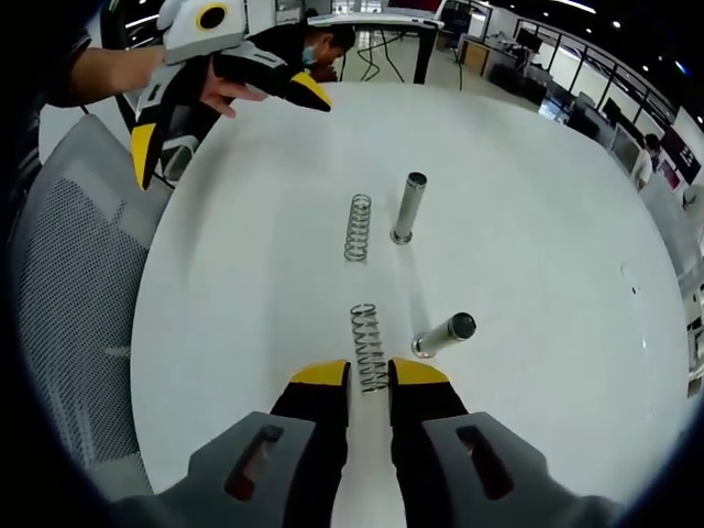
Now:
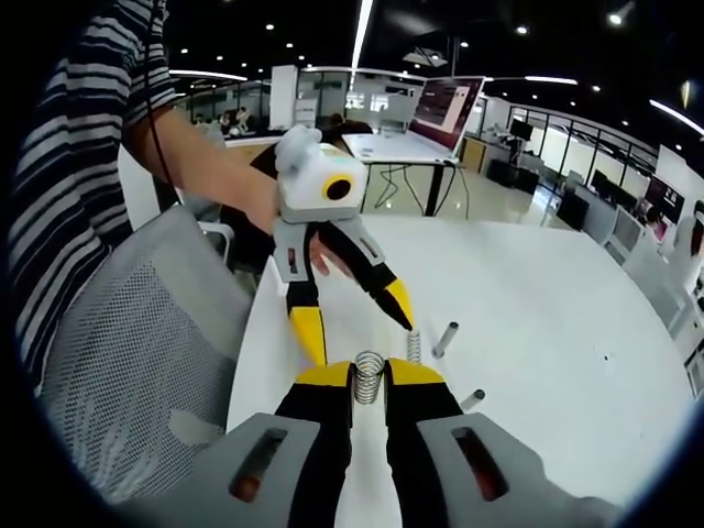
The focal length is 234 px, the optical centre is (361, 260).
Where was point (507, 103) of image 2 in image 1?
[515, 16]
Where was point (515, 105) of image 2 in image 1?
[523, 18]
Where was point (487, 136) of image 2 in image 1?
[491, 42]
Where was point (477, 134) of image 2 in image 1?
[481, 39]
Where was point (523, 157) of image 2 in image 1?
[530, 68]
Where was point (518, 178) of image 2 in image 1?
[524, 87]
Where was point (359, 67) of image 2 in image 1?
out of view
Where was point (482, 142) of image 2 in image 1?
[485, 46]
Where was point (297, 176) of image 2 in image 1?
moved
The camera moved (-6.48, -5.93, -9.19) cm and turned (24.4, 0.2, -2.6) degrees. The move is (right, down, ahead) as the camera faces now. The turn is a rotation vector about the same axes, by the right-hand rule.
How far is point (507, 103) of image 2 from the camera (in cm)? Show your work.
In image 1: (515, 16)
Lens distortion: too large to triangulate
Estimated depth ~ 392.3 cm
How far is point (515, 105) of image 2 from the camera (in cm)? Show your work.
In image 1: (523, 18)
Lens distortion: too large to triangulate
Estimated depth ~ 391.8 cm
